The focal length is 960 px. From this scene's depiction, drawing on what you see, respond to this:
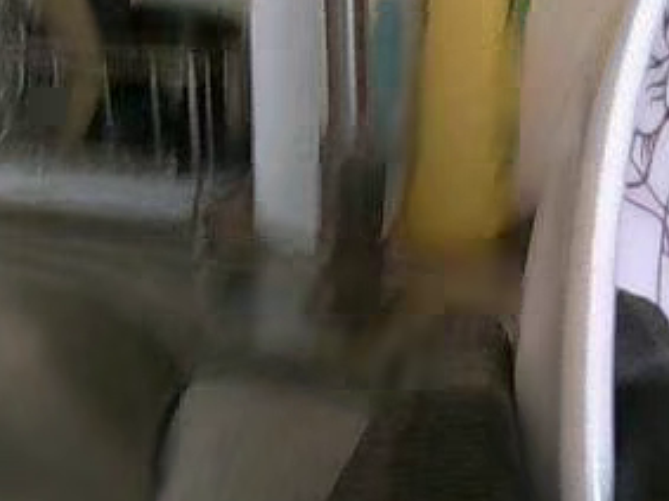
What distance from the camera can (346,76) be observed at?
0.38 meters

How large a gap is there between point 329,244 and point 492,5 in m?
0.14

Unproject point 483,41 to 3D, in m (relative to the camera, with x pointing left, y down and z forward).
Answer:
(-0.067, -0.094, 0.427)

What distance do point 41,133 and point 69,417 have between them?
0.14 metres

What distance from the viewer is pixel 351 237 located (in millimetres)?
362

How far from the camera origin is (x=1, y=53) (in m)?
0.46

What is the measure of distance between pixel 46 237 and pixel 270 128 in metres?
0.12

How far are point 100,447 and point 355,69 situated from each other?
0.20 m

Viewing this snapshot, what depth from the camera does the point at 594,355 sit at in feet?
0.23

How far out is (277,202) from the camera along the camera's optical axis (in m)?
0.46

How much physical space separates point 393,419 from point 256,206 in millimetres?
402

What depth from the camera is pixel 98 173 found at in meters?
0.46

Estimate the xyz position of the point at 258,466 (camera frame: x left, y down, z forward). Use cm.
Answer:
(2.2, 6.4, 28.5)

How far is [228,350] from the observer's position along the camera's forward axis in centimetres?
36.3

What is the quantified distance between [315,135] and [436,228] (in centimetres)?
7.2

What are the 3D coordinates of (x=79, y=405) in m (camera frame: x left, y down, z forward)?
(0.110, 0.068, 0.434)

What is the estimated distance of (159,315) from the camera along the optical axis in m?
0.40

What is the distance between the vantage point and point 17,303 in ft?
1.49
